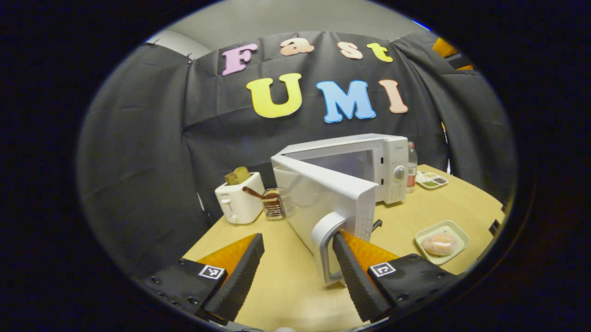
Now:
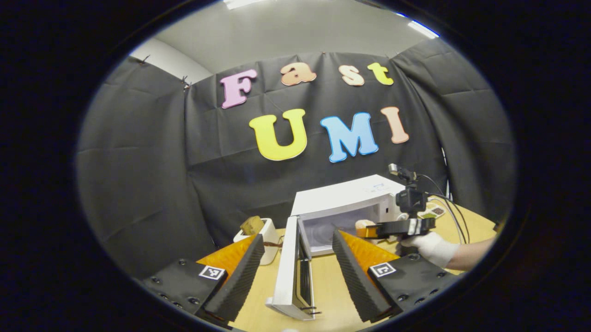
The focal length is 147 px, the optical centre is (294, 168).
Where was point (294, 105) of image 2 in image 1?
[291, 71]
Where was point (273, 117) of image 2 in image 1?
[270, 79]
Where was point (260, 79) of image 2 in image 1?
[260, 51]
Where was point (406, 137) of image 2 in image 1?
[405, 109]
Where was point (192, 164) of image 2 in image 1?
[188, 125]
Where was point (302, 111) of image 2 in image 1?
[298, 75]
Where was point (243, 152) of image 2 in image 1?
[238, 110]
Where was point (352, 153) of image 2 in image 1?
[348, 116]
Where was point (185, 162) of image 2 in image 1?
[182, 124]
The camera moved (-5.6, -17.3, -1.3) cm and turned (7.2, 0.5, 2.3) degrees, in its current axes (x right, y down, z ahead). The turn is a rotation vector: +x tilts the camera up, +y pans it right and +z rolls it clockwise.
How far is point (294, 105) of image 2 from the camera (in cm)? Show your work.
Same point in image 1: (291, 71)
Lens distortion: too large to triangulate
Depth ≈ 93.1 cm
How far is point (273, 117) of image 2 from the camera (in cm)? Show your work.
Same point in image 1: (270, 79)
Lens distortion: too large to triangulate
Depth ≈ 91.4 cm
